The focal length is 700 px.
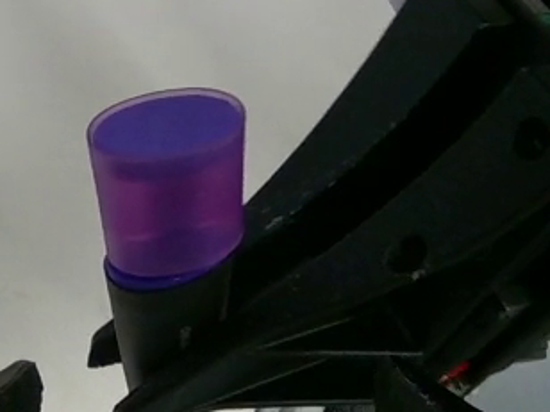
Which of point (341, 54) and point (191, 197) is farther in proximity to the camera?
point (341, 54)

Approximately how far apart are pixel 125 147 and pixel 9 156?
27.6cm

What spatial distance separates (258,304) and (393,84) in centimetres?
5.6

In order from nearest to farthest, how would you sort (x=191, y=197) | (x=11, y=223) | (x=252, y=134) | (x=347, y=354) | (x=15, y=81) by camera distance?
(x=191, y=197)
(x=347, y=354)
(x=11, y=223)
(x=15, y=81)
(x=252, y=134)

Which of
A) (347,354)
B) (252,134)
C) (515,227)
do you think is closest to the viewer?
(515,227)

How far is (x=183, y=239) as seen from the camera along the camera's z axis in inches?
5.00

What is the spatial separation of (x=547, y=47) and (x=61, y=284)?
288 millimetres

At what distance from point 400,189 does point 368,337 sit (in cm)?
3.9

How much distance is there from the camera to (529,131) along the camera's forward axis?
13.8 centimetres

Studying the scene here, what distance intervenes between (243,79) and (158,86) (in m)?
0.079

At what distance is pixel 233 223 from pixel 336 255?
0.032 m

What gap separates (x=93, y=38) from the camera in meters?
0.426

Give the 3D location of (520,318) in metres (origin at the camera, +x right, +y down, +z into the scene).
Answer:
(0.059, 0.028, 0.173)

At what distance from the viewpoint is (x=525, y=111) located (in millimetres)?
137

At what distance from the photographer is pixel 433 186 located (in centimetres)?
14.8

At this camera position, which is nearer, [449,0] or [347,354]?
[449,0]

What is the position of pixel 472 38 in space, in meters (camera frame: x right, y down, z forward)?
(0.038, -0.033, 0.146)

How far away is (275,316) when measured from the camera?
157mm

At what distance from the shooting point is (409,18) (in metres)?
0.157

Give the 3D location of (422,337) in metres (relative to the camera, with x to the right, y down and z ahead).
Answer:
(0.037, 0.033, 0.177)

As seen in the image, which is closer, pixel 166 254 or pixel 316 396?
pixel 166 254

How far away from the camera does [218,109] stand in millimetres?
122

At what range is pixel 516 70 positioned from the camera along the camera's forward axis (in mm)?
149
